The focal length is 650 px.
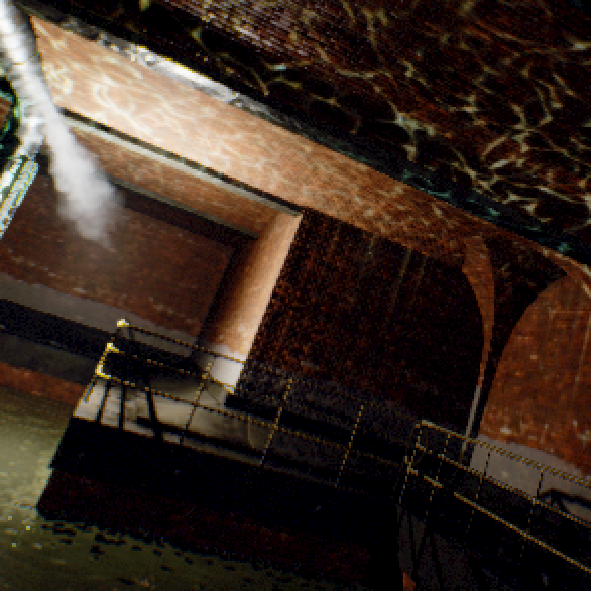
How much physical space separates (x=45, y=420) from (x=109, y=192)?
6.69m

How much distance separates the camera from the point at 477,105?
266 inches

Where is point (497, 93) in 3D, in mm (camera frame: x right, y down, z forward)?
(2131, -2134, 6348)

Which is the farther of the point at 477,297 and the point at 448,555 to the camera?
the point at 477,297

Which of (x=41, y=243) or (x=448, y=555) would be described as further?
(x=41, y=243)

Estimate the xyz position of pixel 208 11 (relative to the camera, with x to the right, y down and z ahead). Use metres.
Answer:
(-0.92, -3.07, 6.82)

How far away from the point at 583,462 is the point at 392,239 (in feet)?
18.3

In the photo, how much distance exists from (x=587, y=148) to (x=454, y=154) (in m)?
1.73

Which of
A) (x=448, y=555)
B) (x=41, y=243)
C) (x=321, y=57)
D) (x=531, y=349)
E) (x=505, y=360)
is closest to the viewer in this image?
(x=321, y=57)

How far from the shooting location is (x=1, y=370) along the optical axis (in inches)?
760

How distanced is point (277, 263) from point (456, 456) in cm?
543

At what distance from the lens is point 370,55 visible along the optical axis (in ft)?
21.6

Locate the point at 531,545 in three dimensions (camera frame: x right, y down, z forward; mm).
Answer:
(3489, 3566, 9677)

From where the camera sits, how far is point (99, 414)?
1067cm

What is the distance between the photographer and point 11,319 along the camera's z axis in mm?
20869

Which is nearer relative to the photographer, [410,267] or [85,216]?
[410,267]

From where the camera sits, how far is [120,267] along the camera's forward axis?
2209cm

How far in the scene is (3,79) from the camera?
471 inches

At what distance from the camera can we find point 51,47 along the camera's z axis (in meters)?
10.3

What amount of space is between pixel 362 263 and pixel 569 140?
688 centimetres

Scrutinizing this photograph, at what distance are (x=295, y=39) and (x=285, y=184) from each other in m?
5.77

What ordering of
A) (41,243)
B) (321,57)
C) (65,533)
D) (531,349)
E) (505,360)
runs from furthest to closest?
(41,243), (505,360), (531,349), (65,533), (321,57)

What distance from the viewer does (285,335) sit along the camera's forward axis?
42.6ft
